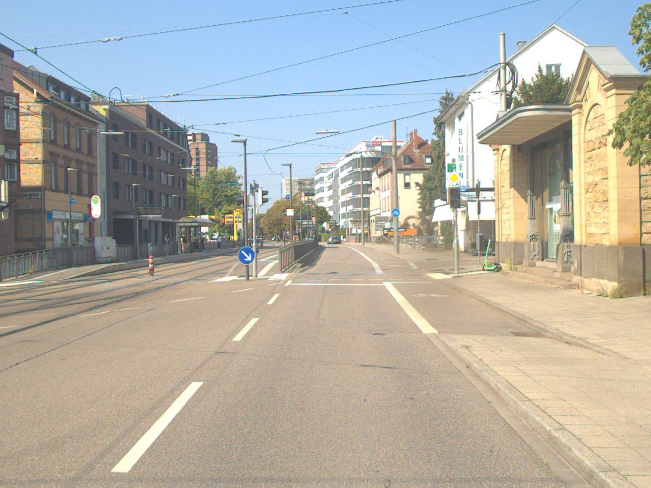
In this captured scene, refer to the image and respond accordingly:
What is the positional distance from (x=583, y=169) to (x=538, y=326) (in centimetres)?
668

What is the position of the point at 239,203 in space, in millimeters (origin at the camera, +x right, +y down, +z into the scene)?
(-2974, -1338, 25812)

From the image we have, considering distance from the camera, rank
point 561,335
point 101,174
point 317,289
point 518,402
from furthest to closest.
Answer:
point 101,174 → point 317,289 → point 561,335 → point 518,402

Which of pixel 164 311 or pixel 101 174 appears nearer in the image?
pixel 164 311

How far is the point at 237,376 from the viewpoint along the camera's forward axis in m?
8.24

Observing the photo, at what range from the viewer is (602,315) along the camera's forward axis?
13257 millimetres

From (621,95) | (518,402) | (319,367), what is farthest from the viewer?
(621,95)

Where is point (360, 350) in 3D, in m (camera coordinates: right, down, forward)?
(0.48, 1.40, 10.24)

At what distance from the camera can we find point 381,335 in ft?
39.5

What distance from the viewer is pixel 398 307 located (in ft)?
54.2

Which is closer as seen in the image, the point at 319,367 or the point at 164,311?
the point at 319,367

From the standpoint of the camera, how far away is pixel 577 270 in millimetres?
18297

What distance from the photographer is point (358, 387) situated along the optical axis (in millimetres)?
7654

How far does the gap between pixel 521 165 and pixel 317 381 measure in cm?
1832

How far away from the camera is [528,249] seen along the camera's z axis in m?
23.1

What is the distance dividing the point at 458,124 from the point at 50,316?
41.4 m

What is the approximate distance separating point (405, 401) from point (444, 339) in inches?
169

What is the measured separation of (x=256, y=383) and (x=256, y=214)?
20.0 meters

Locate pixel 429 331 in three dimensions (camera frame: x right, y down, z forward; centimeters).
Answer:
(173, 139, 1231)

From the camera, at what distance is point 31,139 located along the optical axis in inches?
2355

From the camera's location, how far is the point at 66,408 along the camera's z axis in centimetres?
687

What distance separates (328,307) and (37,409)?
10020 millimetres

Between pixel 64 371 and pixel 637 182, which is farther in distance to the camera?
pixel 637 182
